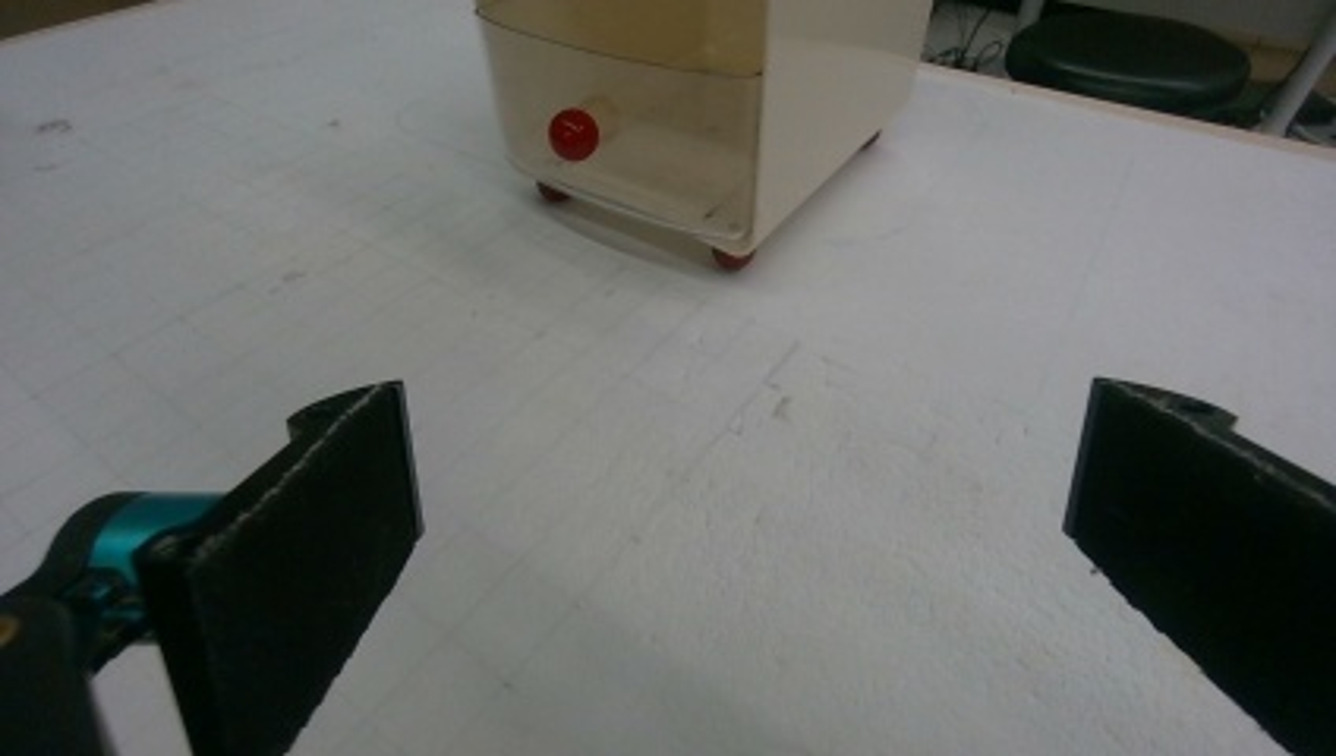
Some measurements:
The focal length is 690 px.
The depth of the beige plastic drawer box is 217 mm.
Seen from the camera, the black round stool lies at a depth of 989 mm.
